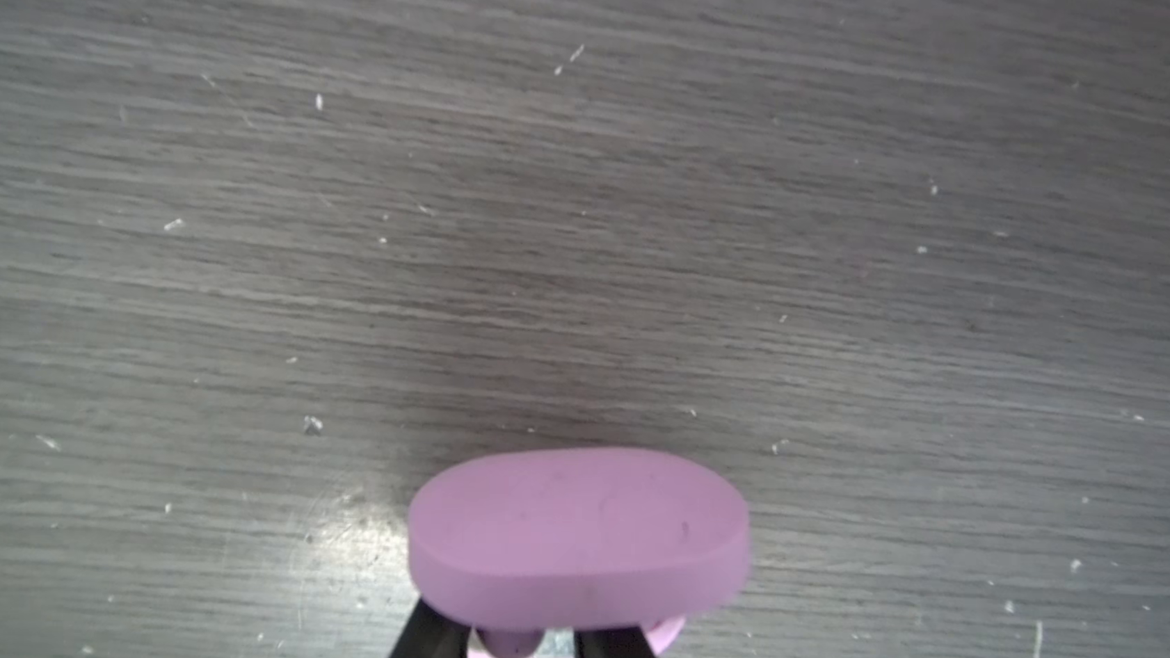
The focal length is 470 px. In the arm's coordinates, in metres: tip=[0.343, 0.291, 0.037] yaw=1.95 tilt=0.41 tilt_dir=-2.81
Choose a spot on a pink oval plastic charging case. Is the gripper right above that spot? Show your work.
Pink oval plastic charging case: at (583, 572)
Spot straight below the gripper: (530, 509)
Gap right in the image ≈ 0.007 m
Gap up in the image ≈ 0.014 m (as if seen from straight overhead; perspective puts the point's pixel below the landing spot)
Image right, in the arm's axes = (cos(yaw), sin(yaw)) = (cos(1.95), sin(1.95)) = (-0.370, 0.929)
Image up, in the arm's axes = (-sin(yaw), cos(yaw)) = (-0.929, -0.370)
Move = gap right × image right + gap up × image up = 0.007 × (-0.370, 0.929) + 0.014 × (-0.929, -0.370) = (-0.016, 0.001) m
Goal = tip + move = (0.343, 0.291) + (-0.016, 0.001) = (0.327, 0.292) m
Length of the move = √((-0.016)² + 0.001²) = 0.016 m
Lined up (within 0.02 m)? 0.016 < 0.02, so yes
